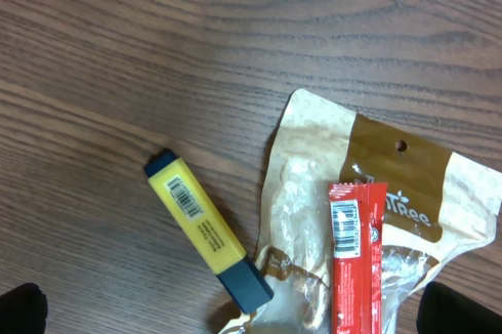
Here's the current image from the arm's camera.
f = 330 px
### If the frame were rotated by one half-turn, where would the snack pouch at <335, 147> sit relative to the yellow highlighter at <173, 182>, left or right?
left

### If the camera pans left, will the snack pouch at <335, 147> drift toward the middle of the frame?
no

